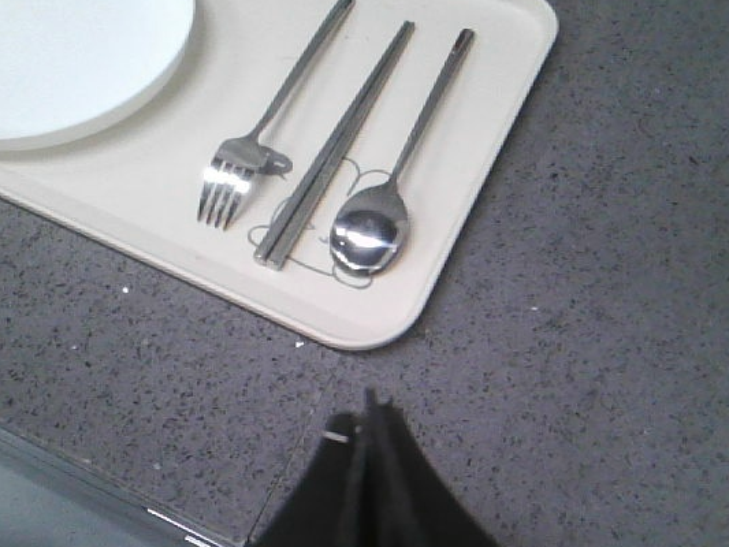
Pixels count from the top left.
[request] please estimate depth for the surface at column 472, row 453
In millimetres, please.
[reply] 287 millimetres
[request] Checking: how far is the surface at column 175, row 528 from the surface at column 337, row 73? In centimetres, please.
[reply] 26 centimetres
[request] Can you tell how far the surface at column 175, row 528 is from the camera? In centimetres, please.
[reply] 27 centimetres
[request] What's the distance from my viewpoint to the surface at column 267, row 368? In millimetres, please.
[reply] 303 millimetres
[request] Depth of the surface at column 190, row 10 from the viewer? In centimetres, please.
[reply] 40 centimetres
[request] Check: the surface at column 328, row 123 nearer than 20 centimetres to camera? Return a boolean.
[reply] False
